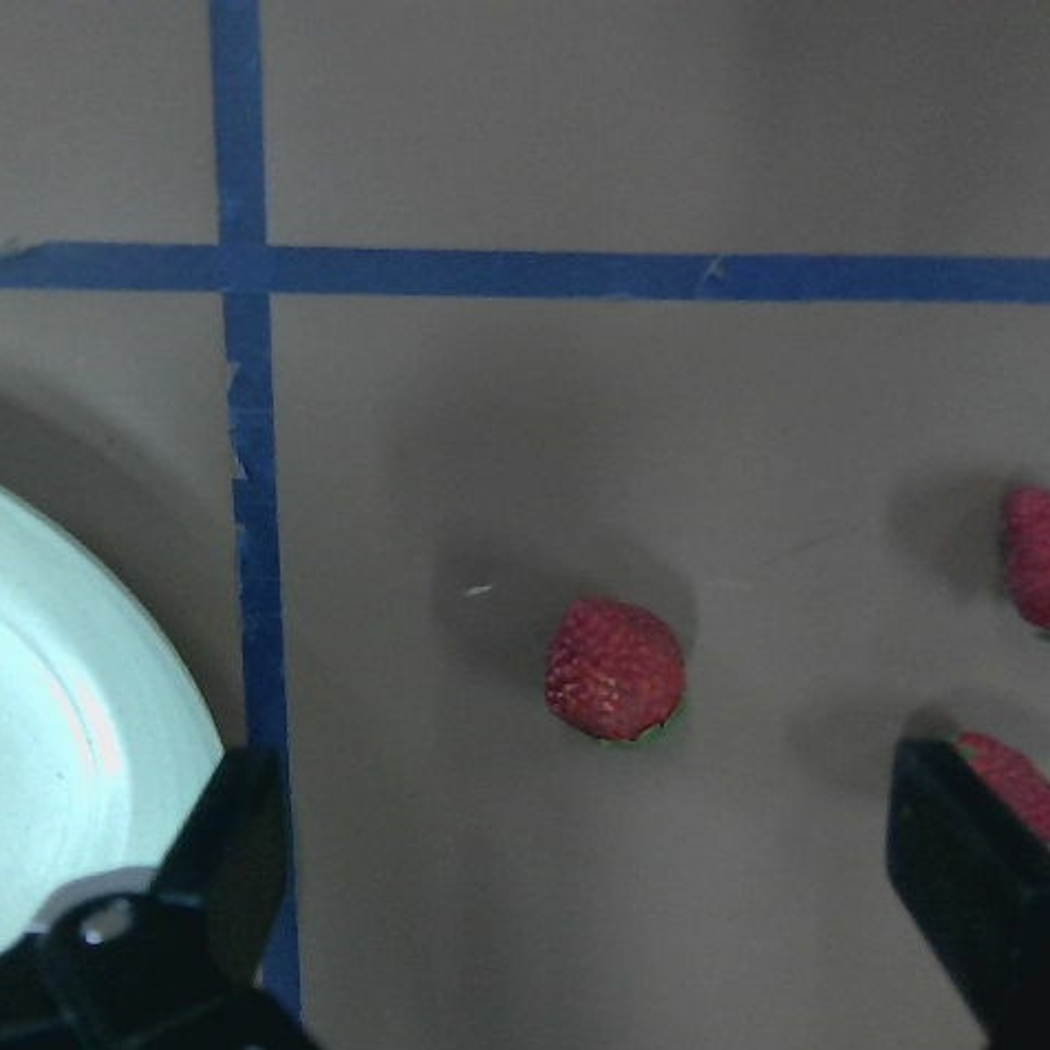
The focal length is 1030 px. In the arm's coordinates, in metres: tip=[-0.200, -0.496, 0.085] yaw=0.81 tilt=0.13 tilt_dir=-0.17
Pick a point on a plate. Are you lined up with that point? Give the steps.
Plate: pixel (3, 737)
Where the gripper would land: (540, 578)
Offset right in the image ≈ -0.125 m
Offset up in the image ≈ -0.032 m
Image right, in the arm's axes = (cos(yaw), sin(yaw)) = (cos(0.81), sin(0.81)) = (0.689, 0.724)
Image up, in the arm's axes = (-sin(yaw), cos(yaw)) = (-0.724, 0.689)
Move = offset right × image right + offset up × image up = -0.125 × (0.689, 0.724) + (-0.032) × (-0.724, 0.689) = (-0.063, -0.113) m
Goal = tip + move = (-0.200, -0.496) + (-0.063, -0.113) = (-0.263, -0.609) m
Distance to move = √((-0.063)² + (-0.113)²) = 0.129 m
Lined up (within 0.02 m)? 0.129 ≥ 0.02, so no
